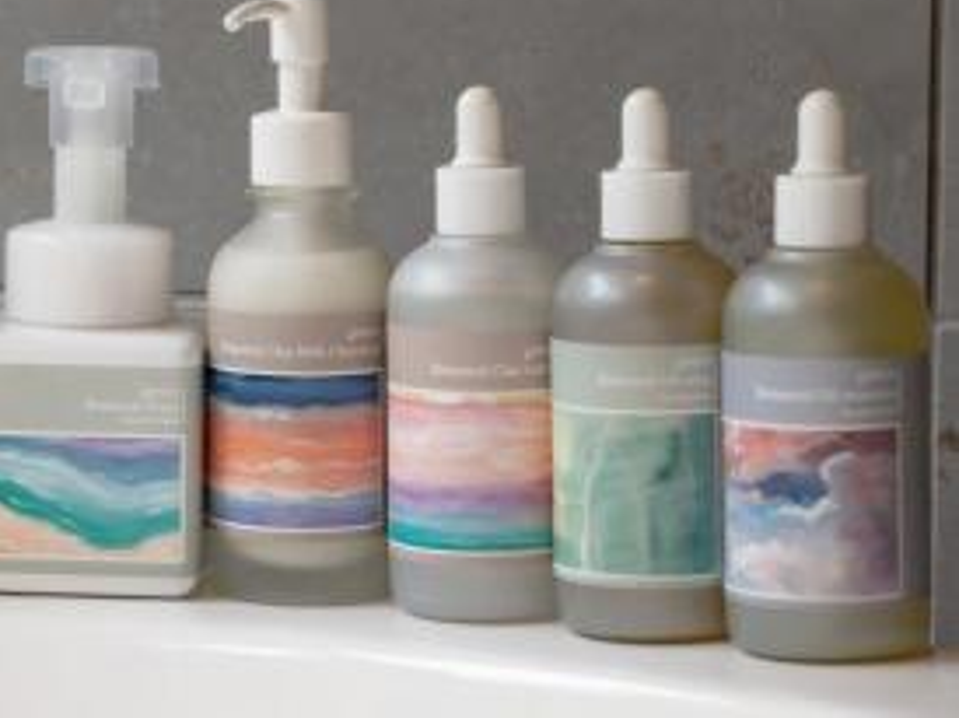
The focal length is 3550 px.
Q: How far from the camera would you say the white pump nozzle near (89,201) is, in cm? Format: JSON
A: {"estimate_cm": 101.3}
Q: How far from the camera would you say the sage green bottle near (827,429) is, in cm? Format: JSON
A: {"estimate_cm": 92.3}
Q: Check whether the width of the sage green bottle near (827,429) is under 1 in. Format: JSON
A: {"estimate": false}
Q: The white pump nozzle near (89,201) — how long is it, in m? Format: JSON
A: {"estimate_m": 0.079}
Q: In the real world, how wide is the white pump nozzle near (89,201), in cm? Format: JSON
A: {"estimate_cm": 4.5}
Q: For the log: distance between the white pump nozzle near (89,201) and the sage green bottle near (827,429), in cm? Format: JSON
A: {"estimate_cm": 22.0}
